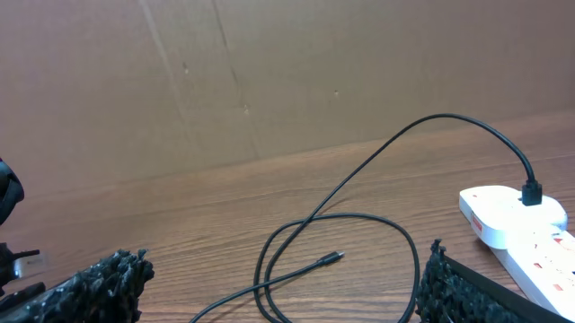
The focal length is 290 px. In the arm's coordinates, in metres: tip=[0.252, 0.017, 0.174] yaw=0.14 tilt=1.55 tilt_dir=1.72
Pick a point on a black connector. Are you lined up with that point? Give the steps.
Black connector: at (532, 189)
Where the gripper would land if it went straight down: below the image
Error right in the image ≈ 0.200 m
Error up in the image ≈ 0.153 m
Image right, in the arm's axes = (cos(yaw), sin(yaw)) = (cos(0.14), sin(0.14)) = (0.990, 0.140)
Image up, in the arm's axes = (-sin(yaw), cos(yaw)) = (-0.140, 0.990)
Move = error right × image right + error up × image up = 0.200 × (0.990, 0.140) + 0.153 × (-0.140, 0.990) = (0.177, 0.179) m
Goal = tip + move = (0.252, 0.017) + (0.177, 0.179) = (0.429, 0.196) m
Distance to move = √(0.177² + 0.179²) = 0.252 m
Lined up (within 0.02 m)? 0.252 ≥ 0.02, so no
